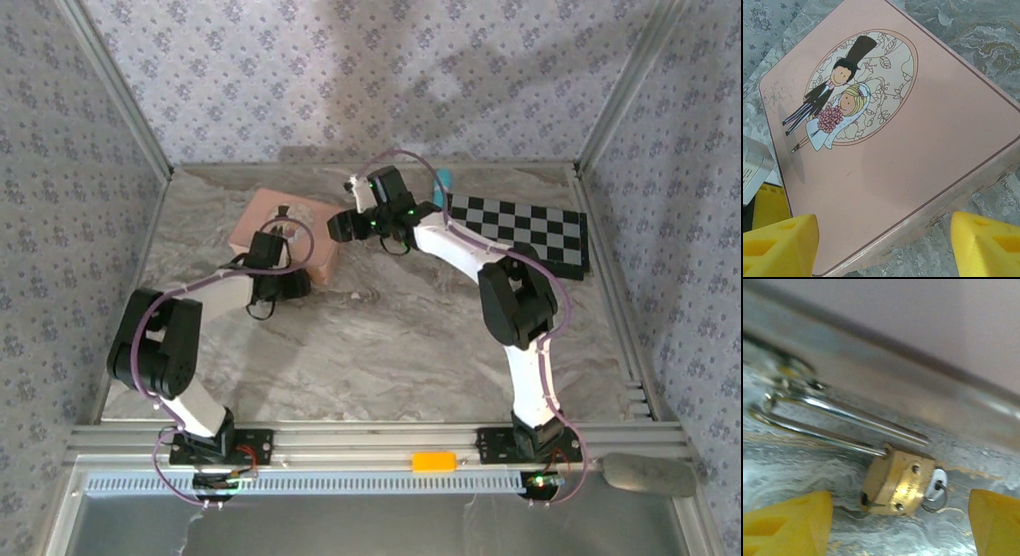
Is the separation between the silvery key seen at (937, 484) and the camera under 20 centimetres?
yes
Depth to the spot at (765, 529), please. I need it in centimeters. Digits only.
7.4
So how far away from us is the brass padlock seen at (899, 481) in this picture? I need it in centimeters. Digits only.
10.0
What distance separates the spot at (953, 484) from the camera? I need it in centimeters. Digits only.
11.6
